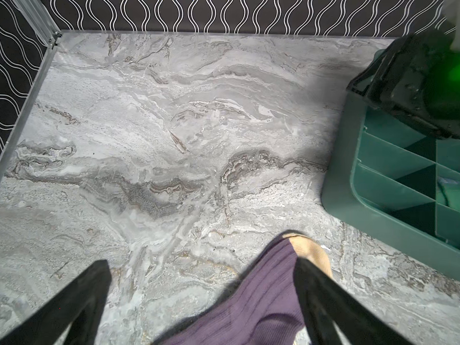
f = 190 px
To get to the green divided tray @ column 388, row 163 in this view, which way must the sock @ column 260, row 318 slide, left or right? right
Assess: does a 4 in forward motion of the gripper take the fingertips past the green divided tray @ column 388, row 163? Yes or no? no
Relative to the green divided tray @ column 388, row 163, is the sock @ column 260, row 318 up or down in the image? down
